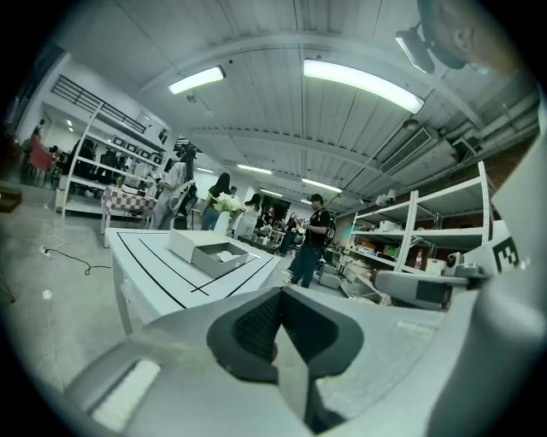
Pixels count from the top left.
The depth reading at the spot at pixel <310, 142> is 2.34 m.
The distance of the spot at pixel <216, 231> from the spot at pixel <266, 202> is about 3.86 m.
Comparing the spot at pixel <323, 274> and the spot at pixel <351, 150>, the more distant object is the spot at pixel <323, 274>.
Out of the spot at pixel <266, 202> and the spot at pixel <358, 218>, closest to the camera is the spot at pixel <358, 218>.
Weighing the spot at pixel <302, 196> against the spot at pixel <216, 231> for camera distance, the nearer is the spot at pixel <216, 231>.
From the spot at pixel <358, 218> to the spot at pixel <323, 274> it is 1.60 m.
